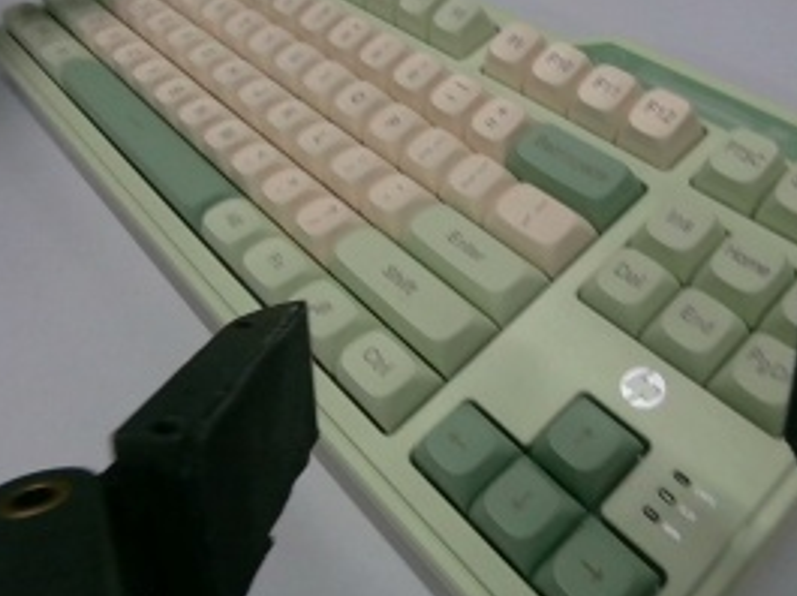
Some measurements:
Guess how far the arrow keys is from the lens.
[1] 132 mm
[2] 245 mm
[1]
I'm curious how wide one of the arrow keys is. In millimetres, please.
16 mm
